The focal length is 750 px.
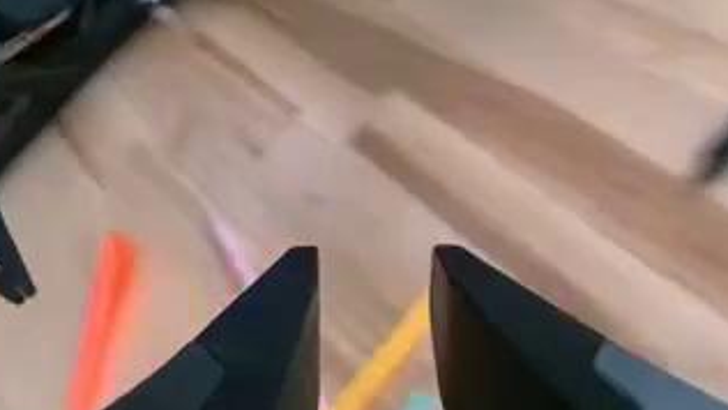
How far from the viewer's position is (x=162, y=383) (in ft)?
0.215

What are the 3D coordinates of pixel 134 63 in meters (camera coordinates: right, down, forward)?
(-0.175, -0.108, 0.551)

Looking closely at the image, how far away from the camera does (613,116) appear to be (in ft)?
1.282

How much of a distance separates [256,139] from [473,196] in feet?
0.494

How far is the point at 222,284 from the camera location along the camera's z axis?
44.1cm

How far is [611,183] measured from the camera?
14.87 inches

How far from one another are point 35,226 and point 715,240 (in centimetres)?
43.0

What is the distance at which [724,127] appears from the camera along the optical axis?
14.44 inches

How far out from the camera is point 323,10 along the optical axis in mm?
497

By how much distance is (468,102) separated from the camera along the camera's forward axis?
0.427 meters

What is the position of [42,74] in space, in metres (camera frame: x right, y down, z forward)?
(-0.238, -0.096, 0.532)

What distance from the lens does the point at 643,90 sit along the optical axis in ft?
1.279

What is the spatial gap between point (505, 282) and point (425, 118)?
13.56 inches

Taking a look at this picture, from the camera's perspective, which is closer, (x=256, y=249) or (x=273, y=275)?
(x=273, y=275)

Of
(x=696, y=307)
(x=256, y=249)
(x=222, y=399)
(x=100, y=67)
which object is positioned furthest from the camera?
(x=100, y=67)

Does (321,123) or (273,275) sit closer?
(273,275)

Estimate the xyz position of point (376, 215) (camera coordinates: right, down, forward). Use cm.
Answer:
(0.6, 0.5, 42.0)

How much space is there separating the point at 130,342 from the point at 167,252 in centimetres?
5.8

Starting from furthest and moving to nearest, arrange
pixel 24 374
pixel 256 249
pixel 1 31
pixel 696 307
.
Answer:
pixel 24 374 → pixel 256 249 → pixel 696 307 → pixel 1 31

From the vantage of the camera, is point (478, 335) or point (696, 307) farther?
point (696, 307)

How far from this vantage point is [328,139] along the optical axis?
45.4 cm

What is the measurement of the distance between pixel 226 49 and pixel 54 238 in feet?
0.589

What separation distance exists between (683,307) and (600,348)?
11.55 inches
